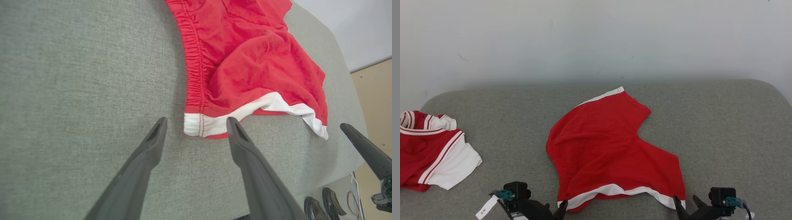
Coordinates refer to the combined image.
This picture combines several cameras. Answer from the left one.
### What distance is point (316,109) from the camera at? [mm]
around 223 millimetres

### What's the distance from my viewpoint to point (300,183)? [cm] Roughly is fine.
around 21 centimetres

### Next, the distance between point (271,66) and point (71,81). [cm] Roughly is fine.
around 21 centimetres

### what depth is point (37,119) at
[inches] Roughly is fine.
around 4 inches

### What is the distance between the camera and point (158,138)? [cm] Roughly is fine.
around 8 centimetres

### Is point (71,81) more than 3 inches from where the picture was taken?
yes

